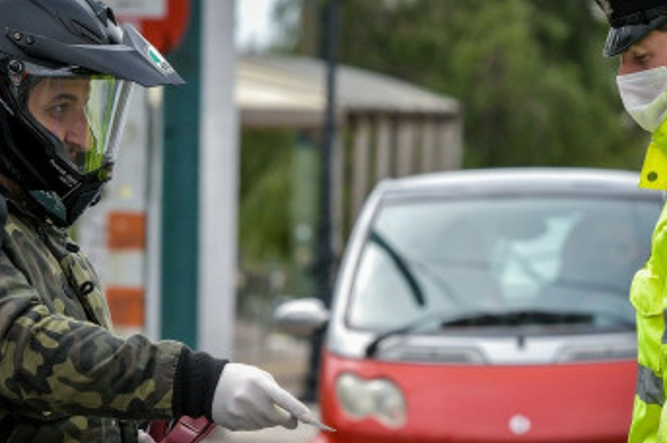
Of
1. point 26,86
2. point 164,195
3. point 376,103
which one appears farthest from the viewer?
point 376,103

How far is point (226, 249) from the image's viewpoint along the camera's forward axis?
24290 millimetres

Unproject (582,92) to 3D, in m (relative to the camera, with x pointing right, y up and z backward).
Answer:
(4.42, 2.30, -57.71)

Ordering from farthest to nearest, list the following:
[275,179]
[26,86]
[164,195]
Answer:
[275,179], [164,195], [26,86]

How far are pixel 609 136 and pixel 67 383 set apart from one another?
2124 inches

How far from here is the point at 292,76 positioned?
36.8 metres

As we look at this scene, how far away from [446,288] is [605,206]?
2.90 ft

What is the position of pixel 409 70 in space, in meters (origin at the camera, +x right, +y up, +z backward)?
(1.37, 2.72, -58.67)

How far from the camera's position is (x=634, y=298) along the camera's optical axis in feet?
18.4

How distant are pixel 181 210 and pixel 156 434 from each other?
15.8 m

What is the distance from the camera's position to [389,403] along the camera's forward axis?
1207 centimetres

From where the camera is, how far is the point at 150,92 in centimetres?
1825

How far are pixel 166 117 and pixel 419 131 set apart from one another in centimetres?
2342

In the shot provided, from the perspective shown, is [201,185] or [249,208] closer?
[201,185]

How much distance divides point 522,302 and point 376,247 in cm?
90

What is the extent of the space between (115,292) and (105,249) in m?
0.25

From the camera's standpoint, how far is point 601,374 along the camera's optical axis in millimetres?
11925

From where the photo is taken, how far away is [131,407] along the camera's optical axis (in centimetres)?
480

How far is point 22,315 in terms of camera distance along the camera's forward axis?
15.7 feet

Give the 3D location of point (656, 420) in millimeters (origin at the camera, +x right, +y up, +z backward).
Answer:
(548, -339, -5510)

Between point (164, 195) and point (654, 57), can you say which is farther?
point (164, 195)

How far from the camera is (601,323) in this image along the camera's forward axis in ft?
40.9

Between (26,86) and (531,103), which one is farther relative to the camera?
(531,103)
